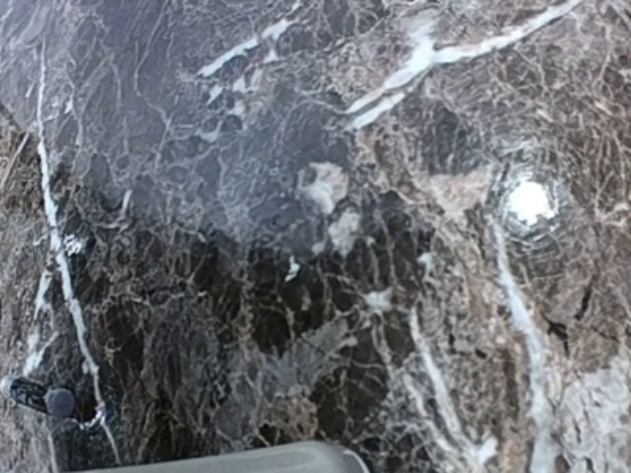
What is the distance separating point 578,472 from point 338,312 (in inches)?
2.43

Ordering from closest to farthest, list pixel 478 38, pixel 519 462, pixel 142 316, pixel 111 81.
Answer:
pixel 519 462
pixel 478 38
pixel 142 316
pixel 111 81

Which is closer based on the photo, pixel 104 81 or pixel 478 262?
pixel 478 262

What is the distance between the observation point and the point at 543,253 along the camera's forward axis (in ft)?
0.328

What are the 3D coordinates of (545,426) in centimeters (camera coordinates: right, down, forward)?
(4.2, 3.4, 8.8)

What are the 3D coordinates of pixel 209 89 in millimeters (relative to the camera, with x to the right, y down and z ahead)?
(-36, -51, 178)

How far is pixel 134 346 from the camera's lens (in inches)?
6.06

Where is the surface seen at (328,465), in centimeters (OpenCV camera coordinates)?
(0.3, 4.0, 9.0)

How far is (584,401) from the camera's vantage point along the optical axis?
0.086 m

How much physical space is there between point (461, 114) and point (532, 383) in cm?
6.3

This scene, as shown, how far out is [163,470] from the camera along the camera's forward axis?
0.345 ft

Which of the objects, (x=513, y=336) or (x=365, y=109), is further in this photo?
(x=365, y=109)

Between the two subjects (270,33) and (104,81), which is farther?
(104,81)

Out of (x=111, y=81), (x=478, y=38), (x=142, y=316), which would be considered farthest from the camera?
(x=111, y=81)

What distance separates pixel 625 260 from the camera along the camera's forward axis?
0.090 meters

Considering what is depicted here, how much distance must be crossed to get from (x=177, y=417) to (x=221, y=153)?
0.257 ft

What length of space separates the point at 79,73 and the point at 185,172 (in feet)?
0.420

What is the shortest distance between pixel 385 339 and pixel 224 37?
128 mm

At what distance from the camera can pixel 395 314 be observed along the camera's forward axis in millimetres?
113

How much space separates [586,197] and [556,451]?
0.049 metres

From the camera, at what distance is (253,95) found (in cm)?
16.4

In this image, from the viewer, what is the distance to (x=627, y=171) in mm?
96

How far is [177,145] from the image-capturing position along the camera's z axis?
0.176 m
